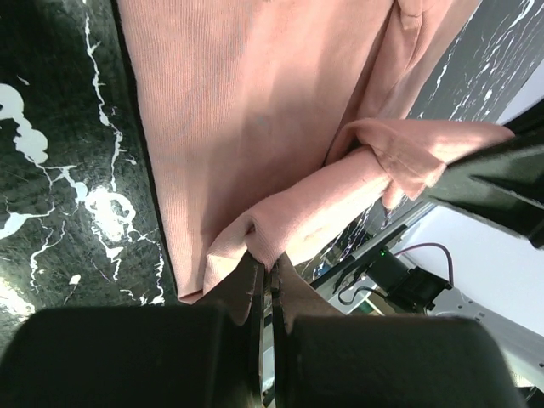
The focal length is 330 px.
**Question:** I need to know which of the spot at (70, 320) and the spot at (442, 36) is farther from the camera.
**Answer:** the spot at (442, 36)

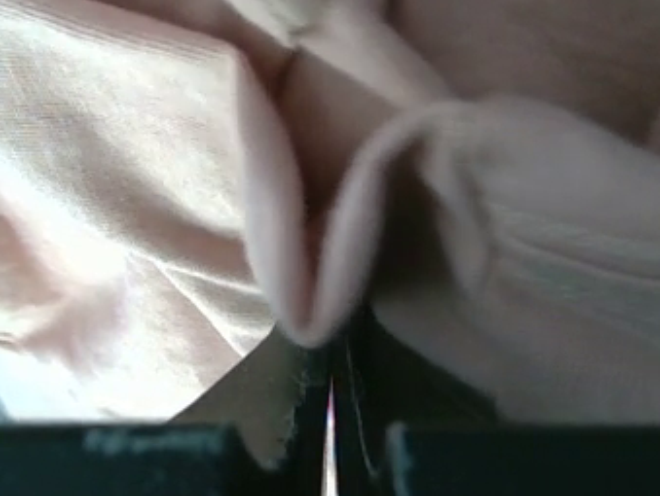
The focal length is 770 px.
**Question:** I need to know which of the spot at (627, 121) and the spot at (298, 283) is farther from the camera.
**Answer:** the spot at (298, 283)

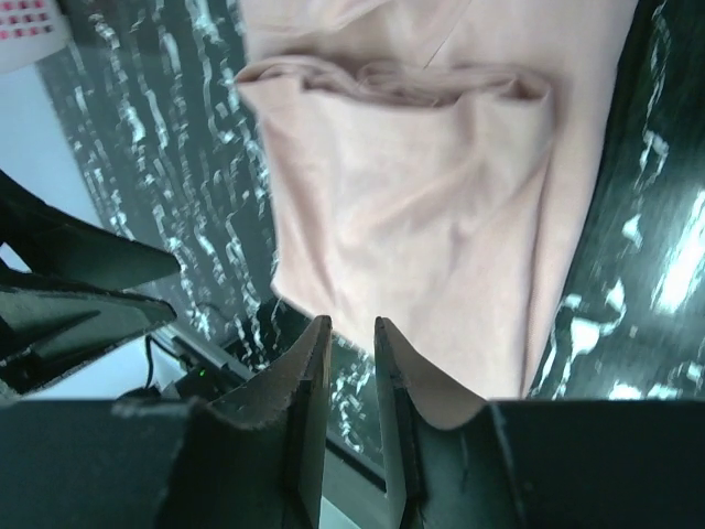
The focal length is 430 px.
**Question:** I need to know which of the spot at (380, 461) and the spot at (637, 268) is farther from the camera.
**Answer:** the spot at (380, 461)

